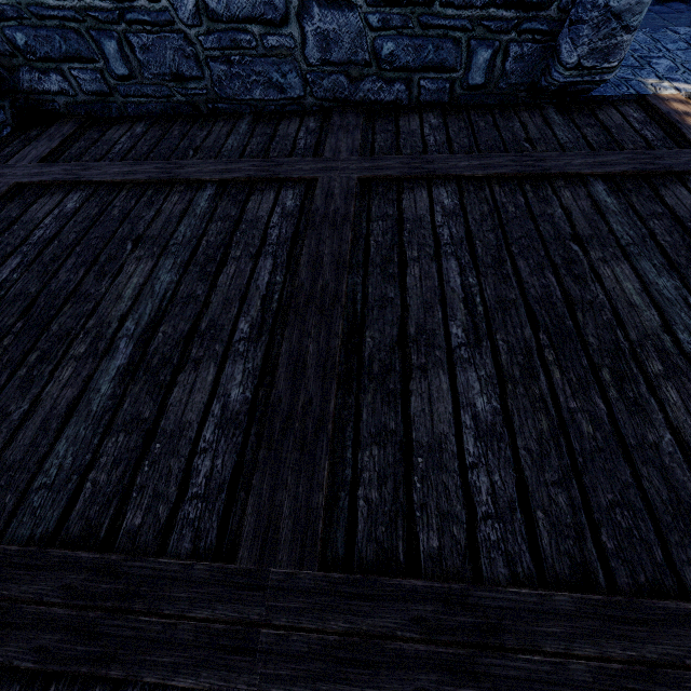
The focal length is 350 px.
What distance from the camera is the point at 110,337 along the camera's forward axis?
78.1 inches

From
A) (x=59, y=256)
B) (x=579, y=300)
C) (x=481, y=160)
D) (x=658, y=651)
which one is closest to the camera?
(x=658, y=651)

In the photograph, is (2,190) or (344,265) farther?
(2,190)

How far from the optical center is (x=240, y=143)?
3.28 metres

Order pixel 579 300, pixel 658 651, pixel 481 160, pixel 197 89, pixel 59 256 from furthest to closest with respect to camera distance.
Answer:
pixel 197 89
pixel 481 160
pixel 59 256
pixel 579 300
pixel 658 651

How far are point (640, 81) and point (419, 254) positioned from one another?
3.47 metres

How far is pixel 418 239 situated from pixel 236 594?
2126 millimetres

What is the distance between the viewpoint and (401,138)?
3.15 metres

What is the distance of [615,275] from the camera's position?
2031mm

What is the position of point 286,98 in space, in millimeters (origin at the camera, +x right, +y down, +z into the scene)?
(-607, -2547, 3566)

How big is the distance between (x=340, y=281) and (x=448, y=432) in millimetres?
1067

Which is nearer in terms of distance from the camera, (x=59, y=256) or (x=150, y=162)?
(x=59, y=256)

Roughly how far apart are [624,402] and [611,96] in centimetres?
347

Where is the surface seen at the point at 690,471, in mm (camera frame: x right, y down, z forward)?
(1393, 508, 1396)

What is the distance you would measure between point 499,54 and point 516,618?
417 cm

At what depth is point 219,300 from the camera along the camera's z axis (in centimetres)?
210

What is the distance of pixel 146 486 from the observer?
148 centimetres

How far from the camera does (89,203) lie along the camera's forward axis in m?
2.81

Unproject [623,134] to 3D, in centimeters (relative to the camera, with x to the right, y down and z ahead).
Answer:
(239, -182, 297)

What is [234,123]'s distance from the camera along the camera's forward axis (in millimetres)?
3566

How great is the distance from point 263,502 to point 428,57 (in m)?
3.93

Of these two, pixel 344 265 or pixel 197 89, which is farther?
pixel 197 89

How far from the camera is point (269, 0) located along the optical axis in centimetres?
297
